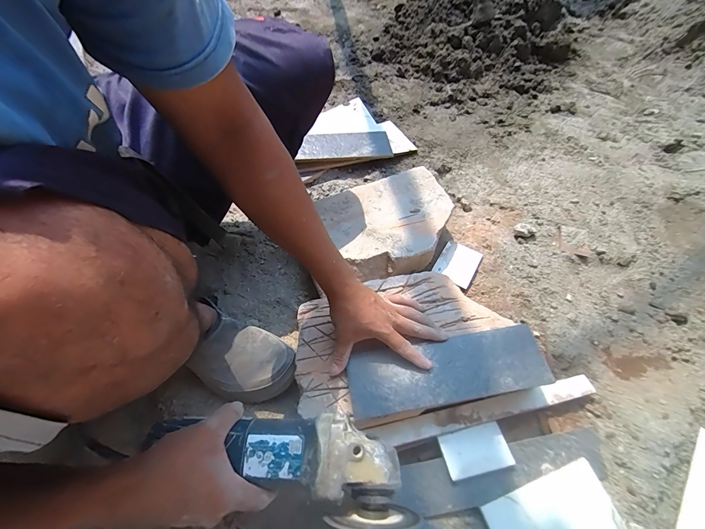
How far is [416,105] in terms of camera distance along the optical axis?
93.6 centimetres

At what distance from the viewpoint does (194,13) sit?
24.1 cm

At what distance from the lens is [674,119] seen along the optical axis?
83.1 cm

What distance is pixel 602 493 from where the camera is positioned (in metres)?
0.420

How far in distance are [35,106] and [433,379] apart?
0.453 meters

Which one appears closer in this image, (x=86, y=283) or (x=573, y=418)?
(x=86, y=283)

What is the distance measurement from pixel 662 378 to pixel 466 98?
80.1cm

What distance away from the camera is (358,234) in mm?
583

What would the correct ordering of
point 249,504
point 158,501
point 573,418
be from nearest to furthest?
1. point 158,501
2. point 249,504
3. point 573,418

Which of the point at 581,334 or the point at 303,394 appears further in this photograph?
the point at 581,334

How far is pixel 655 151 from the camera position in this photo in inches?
29.95

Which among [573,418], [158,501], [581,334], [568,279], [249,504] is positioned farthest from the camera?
[568,279]

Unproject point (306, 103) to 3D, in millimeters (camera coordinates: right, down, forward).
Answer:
(-68, -240, 477)

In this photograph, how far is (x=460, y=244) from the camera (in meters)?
0.641

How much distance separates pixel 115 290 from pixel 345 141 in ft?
2.318

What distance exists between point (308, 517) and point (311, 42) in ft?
2.125

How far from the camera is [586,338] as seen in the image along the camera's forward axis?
547mm

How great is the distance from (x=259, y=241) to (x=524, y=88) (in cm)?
89.8

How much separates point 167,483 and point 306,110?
0.475 meters

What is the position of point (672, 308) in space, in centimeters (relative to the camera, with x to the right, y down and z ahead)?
(56.7, 7.8, 57.0)

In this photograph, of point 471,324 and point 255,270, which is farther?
point 255,270

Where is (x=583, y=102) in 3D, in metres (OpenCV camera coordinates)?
(0.647, -0.454, 0.900)

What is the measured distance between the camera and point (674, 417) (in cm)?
47.2
